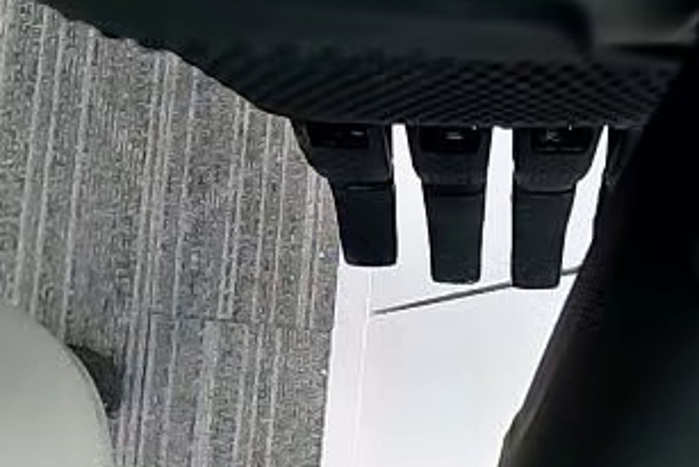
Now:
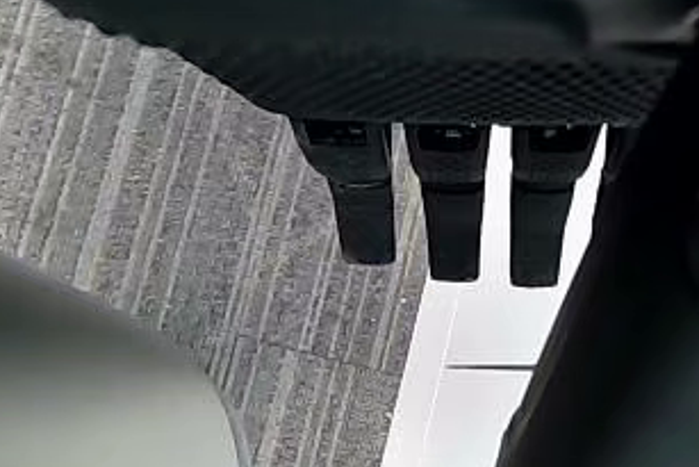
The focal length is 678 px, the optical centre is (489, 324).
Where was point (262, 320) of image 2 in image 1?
[174, 293]
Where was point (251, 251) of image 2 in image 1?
[150, 224]
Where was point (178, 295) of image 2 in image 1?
[78, 278]
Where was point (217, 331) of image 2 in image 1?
[127, 311]
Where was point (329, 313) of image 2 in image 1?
[244, 277]
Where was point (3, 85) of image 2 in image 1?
out of view
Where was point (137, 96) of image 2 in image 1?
out of view
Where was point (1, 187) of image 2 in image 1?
out of view
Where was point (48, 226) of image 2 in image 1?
out of view
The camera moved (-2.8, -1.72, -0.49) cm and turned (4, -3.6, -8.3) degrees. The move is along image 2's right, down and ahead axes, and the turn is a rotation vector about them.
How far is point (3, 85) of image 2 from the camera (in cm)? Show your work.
In image 1: out of view, so can't triangulate
Depth ~ 55.7 cm
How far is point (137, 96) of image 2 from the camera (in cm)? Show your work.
In image 1: out of view, so can't triangulate
Depth ~ 59.6 cm
